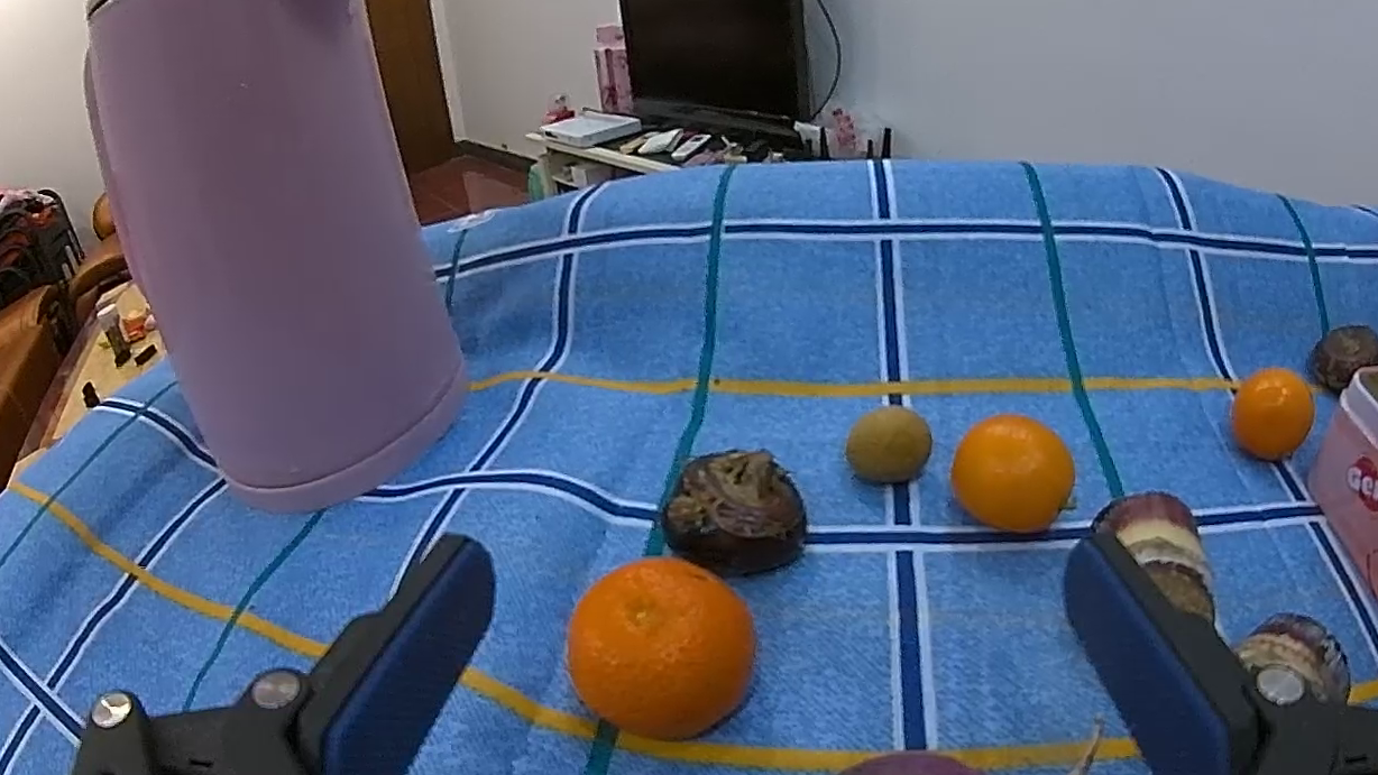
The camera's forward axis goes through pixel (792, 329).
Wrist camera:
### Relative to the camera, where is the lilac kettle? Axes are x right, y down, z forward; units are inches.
(-7.1, -1.8, 7.5)

